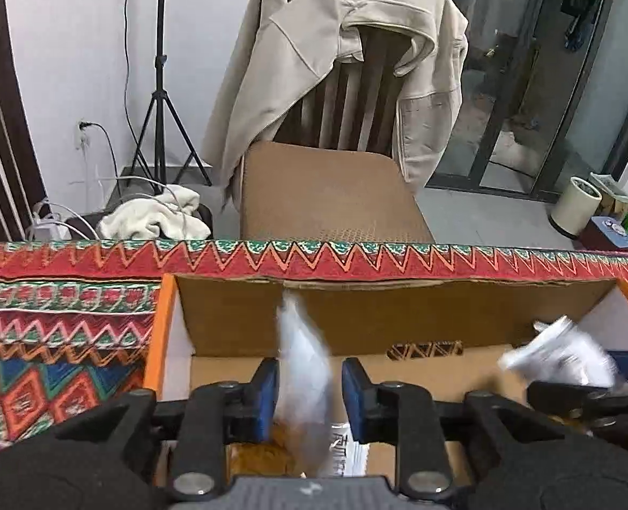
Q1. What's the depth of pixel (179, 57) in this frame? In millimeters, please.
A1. The estimated depth of pixel (179, 57) from the camera is 1187 mm.

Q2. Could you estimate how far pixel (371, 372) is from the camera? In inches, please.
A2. Pixel (371, 372) appears at a camera distance of 9.2 in.

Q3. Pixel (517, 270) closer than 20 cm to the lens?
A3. no

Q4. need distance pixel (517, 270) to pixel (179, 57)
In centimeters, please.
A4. Between pixel (517, 270) and pixel (179, 57), the distance is 126.5 cm.

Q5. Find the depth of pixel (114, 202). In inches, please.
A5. From where the picture was taken, pixel (114, 202) is about 51.8 in away.

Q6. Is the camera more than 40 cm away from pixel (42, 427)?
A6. no

